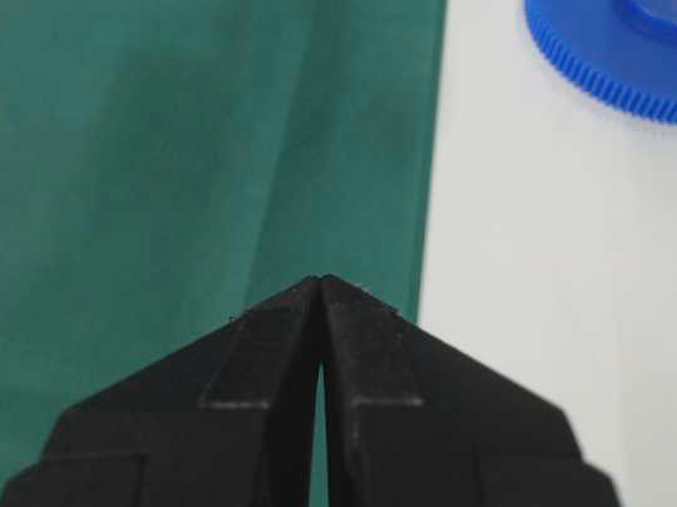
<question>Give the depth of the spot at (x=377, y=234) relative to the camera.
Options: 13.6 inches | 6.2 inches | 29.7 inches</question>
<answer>13.6 inches</answer>
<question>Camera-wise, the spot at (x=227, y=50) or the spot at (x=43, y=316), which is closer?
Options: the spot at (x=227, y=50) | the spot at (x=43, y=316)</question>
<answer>the spot at (x=43, y=316)</answer>
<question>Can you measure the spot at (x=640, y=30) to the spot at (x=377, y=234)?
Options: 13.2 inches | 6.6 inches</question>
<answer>6.6 inches</answer>
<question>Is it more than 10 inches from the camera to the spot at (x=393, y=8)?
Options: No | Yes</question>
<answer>Yes</answer>
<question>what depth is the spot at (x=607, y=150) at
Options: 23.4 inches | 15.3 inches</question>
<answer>15.3 inches</answer>
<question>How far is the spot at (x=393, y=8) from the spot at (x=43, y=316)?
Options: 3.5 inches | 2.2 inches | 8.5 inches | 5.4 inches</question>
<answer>8.5 inches</answer>
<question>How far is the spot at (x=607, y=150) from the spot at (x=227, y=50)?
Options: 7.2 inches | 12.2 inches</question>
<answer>7.2 inches</answer>
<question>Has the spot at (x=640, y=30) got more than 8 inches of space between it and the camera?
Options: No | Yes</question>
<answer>Yes</answer>
